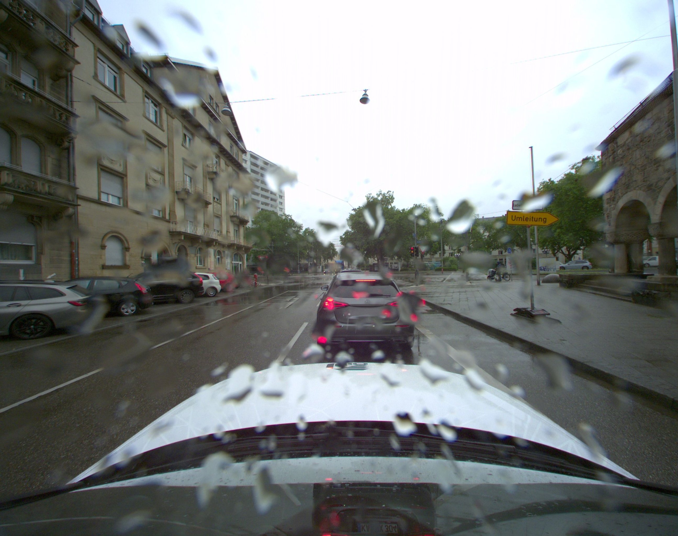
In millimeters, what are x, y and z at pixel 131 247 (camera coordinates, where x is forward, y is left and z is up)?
(16896, 14120, 1257)

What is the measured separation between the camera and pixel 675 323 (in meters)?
5.17

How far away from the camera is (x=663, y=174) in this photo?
855cm

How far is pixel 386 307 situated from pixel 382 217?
58854 millimetres

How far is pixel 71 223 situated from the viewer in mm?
13167

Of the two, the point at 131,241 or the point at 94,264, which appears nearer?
the point at 94,264

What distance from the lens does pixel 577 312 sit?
662 centimetres

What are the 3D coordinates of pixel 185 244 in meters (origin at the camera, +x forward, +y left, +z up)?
(22.51, 14.07, 1.97)

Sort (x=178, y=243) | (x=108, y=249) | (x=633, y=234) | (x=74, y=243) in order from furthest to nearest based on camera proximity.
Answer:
1. (x=178, y=243)
2. (x=108, y=249)
3. (x=74, y=243)
4. (x=633, y=234)

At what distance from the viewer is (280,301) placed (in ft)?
41.1

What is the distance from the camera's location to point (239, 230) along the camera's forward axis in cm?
3448

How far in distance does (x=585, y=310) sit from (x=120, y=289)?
1497cm

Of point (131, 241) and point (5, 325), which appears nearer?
point (5, 325)

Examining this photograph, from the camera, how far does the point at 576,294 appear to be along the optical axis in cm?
985

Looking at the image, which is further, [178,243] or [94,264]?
[178,243]

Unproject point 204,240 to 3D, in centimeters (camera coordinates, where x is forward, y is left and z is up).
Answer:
(2524, 1381, 256)

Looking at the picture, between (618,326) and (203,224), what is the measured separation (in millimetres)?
29065

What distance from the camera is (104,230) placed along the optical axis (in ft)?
49.2

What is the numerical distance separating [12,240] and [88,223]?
3.33 m

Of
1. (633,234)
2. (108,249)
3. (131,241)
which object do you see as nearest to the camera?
(633,234)

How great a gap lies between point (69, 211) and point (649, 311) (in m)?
21.9

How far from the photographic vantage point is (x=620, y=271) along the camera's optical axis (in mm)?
11294

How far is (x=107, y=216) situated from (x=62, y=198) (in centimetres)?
343
